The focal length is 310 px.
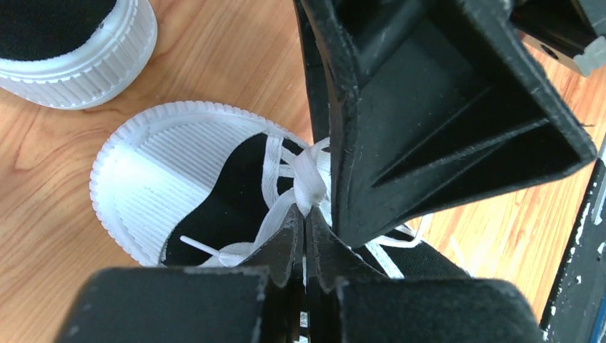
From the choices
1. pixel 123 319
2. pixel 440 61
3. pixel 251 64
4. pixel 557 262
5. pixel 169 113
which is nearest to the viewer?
pixel 123 319

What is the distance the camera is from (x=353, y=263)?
8.2 centimetres

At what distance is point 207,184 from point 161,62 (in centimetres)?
8.2

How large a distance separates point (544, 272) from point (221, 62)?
31.3cm

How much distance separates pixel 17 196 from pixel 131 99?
6.9 centimetres

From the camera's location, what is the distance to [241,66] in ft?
0.60

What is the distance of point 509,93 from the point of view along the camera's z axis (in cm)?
6.9

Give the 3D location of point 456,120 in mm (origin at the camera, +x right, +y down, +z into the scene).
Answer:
(38, -14, 79)

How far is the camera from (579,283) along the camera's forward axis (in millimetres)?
285

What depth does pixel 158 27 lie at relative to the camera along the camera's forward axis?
16.9 cm

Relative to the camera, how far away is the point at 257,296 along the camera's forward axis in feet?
0.11

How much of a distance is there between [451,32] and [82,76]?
0.14 meters

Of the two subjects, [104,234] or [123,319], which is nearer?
[123,319]

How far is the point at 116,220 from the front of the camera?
0.413 feet

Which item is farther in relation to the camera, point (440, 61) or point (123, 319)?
point (440, 61)

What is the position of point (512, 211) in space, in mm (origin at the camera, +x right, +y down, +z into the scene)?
(171, 31, 258)

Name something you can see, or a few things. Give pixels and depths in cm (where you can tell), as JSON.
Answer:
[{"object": "white lace", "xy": [309, 182]}, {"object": "black-and-white sneaker", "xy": [154, 178], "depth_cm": 13.0}, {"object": "wooden table", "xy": [214, 50], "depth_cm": 18.0}]

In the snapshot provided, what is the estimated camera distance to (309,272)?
2.93 inches
